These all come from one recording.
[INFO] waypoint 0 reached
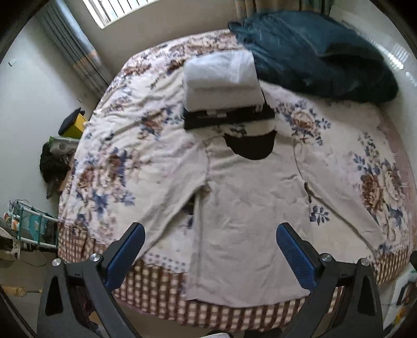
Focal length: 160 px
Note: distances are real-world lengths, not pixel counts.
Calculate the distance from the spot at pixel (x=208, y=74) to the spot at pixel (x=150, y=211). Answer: ~0.37m
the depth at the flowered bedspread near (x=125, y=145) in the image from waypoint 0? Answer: ~0.48m
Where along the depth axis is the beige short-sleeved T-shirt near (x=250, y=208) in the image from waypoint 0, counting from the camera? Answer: ~0.34m
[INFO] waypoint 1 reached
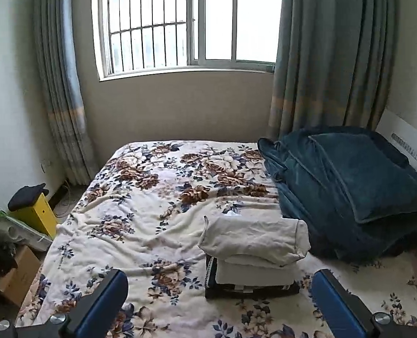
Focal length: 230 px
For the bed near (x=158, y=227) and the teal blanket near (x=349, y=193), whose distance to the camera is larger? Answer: the bed
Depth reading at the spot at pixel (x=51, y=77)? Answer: ~1.59m
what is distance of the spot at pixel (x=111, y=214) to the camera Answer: ~0.85m
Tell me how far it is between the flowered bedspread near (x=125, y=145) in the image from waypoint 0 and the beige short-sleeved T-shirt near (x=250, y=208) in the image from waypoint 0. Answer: ~0.44m
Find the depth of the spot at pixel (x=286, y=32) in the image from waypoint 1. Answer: ~1.31m
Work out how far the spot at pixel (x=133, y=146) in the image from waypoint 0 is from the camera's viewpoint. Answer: ~0.47m
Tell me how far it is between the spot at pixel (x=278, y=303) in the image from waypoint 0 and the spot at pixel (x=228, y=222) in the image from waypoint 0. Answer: ~0.23m
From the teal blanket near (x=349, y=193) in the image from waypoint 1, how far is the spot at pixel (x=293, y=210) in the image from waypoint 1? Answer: ~0.22m
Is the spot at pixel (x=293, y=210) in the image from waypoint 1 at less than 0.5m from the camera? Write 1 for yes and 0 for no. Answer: 0
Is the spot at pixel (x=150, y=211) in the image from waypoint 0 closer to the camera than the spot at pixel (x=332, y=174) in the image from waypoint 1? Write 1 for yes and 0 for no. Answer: 1
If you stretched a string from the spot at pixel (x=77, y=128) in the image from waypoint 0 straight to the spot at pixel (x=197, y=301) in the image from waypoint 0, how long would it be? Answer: ~1.55m
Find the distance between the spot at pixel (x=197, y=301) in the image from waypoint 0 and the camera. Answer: ~0.28m
